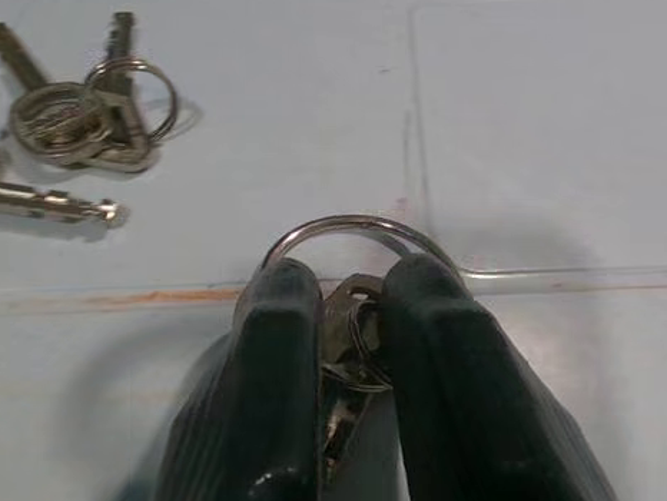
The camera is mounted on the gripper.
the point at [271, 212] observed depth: 133 millimetres
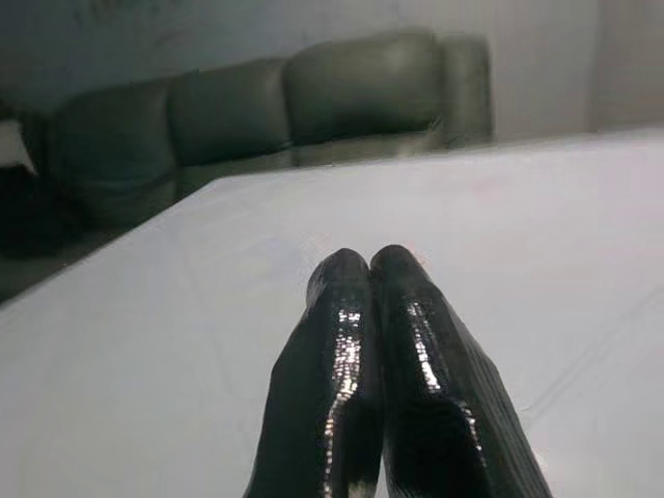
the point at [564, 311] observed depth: 284 millimetres
